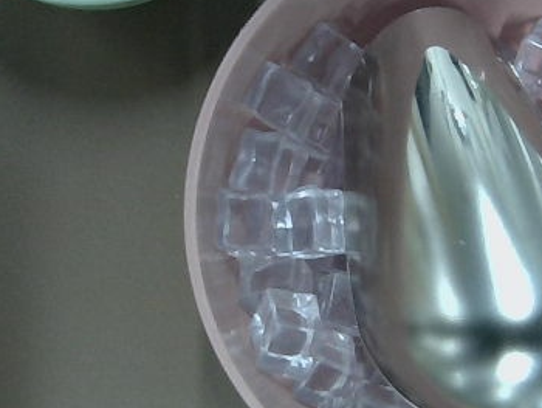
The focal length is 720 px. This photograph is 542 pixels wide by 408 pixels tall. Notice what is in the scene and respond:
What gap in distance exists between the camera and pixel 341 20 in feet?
0.882

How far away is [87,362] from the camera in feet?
1.022

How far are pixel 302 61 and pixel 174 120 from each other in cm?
7.4

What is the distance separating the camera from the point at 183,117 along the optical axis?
0.318 metres

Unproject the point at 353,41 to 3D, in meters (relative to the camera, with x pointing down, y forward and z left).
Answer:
(-0.063, 0.275, -0.032)

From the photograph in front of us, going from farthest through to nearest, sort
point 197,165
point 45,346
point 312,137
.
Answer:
1. point 45,346
2. point 312,137
3. point 197,165

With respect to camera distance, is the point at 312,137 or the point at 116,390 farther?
the point at 116,390

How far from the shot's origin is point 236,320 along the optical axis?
0.812ft

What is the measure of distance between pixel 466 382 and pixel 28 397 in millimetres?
187

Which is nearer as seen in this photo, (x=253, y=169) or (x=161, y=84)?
(x=253, y=169)

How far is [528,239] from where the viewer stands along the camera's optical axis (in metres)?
0.231

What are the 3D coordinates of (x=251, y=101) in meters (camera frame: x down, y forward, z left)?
(-0.037, 0.261, 0.007)

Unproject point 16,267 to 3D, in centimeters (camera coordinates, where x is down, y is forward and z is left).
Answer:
(2.7, 30.9, 10.9)

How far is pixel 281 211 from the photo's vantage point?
26.6 centimetres

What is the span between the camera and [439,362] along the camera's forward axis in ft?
0.757

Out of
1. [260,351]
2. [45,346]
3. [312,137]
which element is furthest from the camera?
[45,346]

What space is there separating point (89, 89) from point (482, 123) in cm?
16.8

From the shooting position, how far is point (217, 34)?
1.052ft

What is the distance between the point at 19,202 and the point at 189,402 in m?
0.114

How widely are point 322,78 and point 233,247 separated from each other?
0.073m

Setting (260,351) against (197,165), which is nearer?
(197,165)

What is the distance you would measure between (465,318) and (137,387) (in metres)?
0.154

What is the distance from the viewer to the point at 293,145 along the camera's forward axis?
272mm
